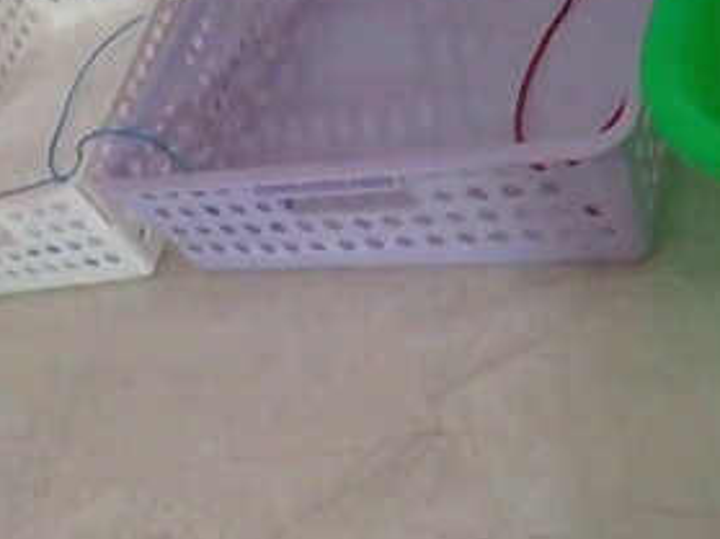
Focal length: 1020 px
(1) Estimate the camera's range to point column 40, row 83.
Solution: about 73.7 cm
(2) Who's closer to the camera, point column 310, row 305 or point column 362, row 47?
Solution: point column 310, row 305
(3) What's the z-distance of point column 654, row 429 from the camera?
Solution: about 38.4 cm
(4) How big is the depth gap between point column 42, row 153 and point column 396, row 509?
Solution: about 27.3 cm
(5) How far into the scene is point column 633, row 24, counting from the camera?
Solution: about 52.1 cm
(6) Find the real distance, not the image one, between point column 310, row 305 and point column 40, row 83.
Solution: about 35.5 cm
(7) What distance is there between point column 42, row 153 and point column 633, row 24?
Solution: about 38.2 cm
